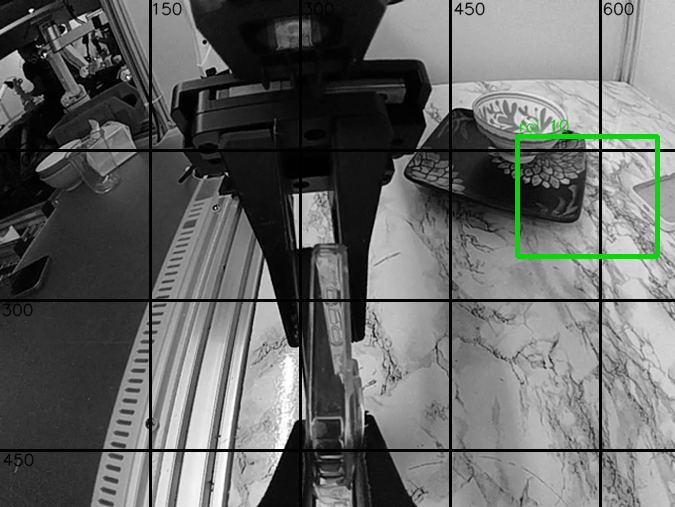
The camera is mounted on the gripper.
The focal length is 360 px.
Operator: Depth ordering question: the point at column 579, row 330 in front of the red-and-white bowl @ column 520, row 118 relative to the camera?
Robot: yes
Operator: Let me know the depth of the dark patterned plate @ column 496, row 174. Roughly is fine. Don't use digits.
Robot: fifteen inches
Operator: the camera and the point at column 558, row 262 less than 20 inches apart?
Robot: yes
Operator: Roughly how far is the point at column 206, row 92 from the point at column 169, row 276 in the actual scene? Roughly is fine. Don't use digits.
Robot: twelve inches
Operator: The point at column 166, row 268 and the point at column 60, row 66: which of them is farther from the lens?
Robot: the point at column 60, row 66
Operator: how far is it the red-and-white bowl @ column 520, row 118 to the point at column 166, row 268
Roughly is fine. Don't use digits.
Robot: nineteen inches
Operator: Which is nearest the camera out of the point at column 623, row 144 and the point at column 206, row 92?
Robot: the point at column 206, row 92
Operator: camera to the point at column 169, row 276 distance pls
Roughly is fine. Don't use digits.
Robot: fifteen inches
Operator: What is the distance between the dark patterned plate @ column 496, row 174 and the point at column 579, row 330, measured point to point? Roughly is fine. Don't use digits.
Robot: eight inches
